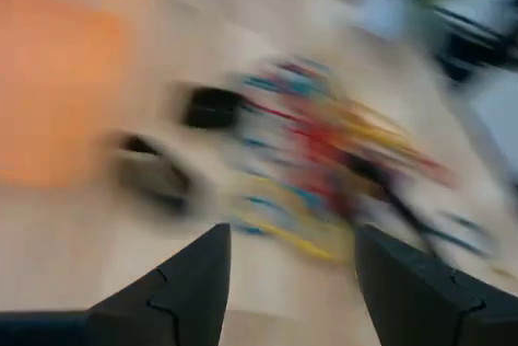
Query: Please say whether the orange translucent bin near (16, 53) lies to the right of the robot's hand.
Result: No
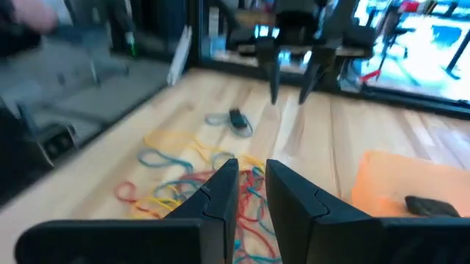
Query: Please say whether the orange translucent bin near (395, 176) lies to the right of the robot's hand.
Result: Yes
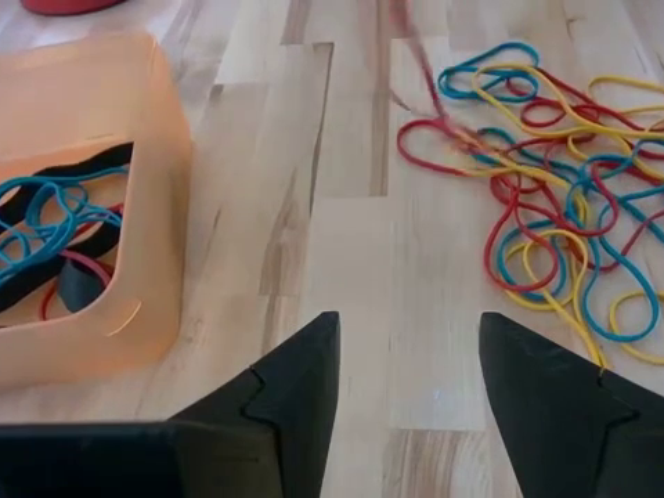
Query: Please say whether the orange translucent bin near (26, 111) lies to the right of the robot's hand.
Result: No
